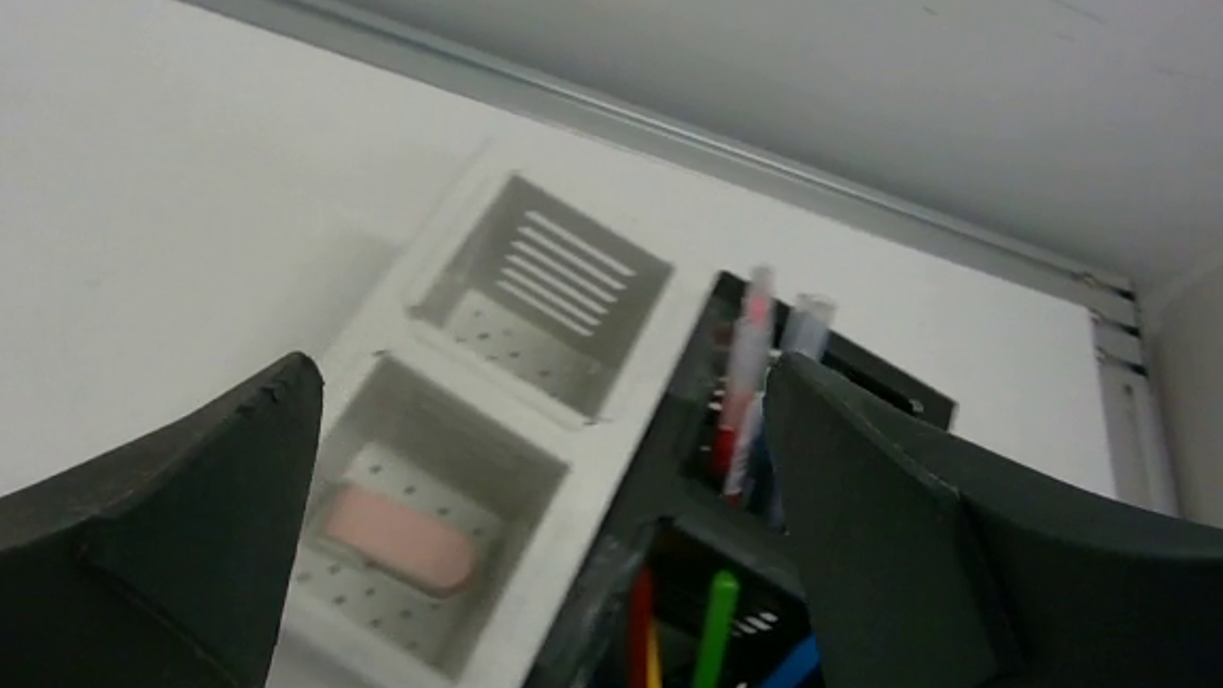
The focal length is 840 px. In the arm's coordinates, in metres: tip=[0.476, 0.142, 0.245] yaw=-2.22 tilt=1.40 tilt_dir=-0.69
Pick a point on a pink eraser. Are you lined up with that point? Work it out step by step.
Pink eraser: pixel (389, 534)
Where the gripper would land if lowered vertically: (429, 576)
Error right in the picture ~ -0.016 m
Error up in the picture ~ 0.016 m
Picture right, in the arm's axes = (cos(yaw), sin(yaw)) = (cos(-2.22), sin(-2.22)) = (-0.605, -0.797)
Picture up, in the arm's axes = (-sin(yaw), cos(yaw)) = (0.797, -0.605)
Move = error right * picture right + error up * picture up = -0.016 * (-0.605, -0.797) + 0.016 * (0.797, -0.605) = (0.022, 0.003) m
Goal = tip + move = (0.476, 0.142) + (0.022, 0.003) = (0.498, 0.145) m
Length of the move = sqrt(0.022**2 + 0.003**2) = 0.022 m
Lined up (within 0.02 m)? 0.022 >= 0.02, so no
